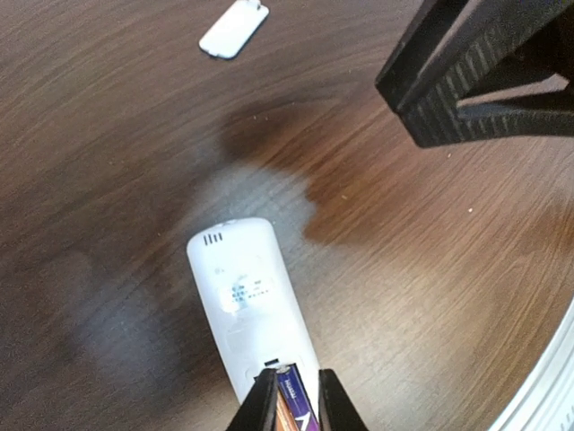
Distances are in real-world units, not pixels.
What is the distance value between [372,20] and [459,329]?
25.1 cm

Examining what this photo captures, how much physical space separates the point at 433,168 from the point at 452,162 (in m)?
0.020

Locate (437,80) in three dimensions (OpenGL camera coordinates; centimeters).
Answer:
(3.5, 3.6, -6.3)

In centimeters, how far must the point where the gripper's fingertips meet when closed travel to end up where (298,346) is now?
4.4

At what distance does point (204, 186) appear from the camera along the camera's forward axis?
0.526ft

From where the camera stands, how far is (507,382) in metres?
0.175

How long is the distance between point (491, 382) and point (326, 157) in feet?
0.664

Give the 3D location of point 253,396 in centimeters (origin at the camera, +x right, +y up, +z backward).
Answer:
(-1.1, -4.7, -7.3)

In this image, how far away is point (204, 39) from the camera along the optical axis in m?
0.175

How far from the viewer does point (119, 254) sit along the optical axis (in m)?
0.145

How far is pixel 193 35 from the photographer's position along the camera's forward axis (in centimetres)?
17.7

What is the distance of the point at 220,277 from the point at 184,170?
0.218ft

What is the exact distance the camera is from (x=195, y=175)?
0.526ft

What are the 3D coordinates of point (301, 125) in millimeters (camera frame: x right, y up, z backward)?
(4, 61, -178)

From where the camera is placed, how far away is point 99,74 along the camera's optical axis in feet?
0.523

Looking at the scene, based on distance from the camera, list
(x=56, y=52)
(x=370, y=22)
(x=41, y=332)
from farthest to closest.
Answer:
(x=370, y=22), (x=56, y=52), (x=41, y=332)

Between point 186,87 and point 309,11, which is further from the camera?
point 309,11

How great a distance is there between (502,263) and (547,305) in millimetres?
78

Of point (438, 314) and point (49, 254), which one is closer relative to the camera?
point (49, 254)

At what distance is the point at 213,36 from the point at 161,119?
0.073 m

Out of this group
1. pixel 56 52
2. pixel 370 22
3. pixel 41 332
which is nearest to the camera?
pixel 41 332

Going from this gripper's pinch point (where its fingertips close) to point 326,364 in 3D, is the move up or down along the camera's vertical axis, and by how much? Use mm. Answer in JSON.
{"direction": "down", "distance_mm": 24}

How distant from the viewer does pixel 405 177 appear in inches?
7.31

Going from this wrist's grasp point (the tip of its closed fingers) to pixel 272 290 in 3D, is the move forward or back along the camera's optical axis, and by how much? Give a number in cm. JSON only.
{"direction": "forward", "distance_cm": 4.4}

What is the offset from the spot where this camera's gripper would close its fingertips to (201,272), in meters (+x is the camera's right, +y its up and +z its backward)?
(-0.045, 0.030, -0.044)

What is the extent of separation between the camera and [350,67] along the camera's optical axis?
194 mm

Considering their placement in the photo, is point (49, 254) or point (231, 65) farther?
point (231, 65)
